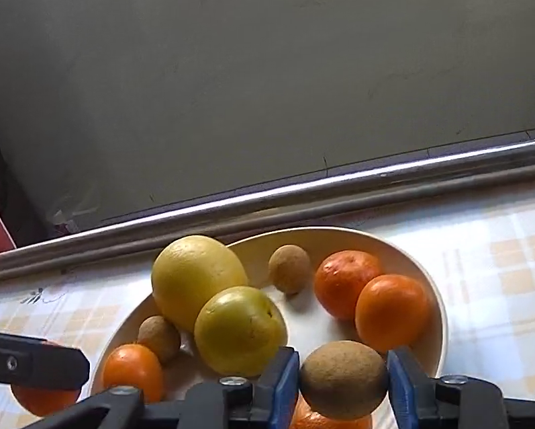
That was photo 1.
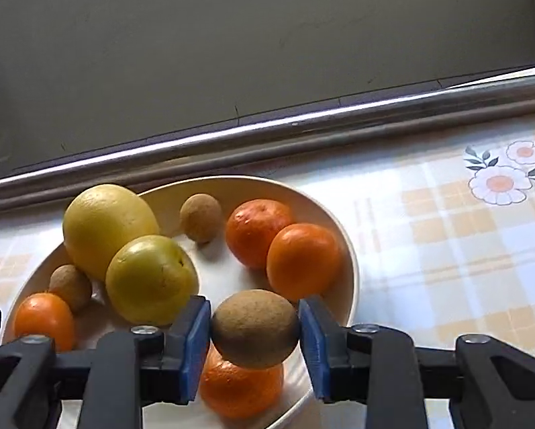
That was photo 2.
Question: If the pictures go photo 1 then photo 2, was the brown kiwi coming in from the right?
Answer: yes

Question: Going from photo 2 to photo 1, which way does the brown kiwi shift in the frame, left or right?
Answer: right

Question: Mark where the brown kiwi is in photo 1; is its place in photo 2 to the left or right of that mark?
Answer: left

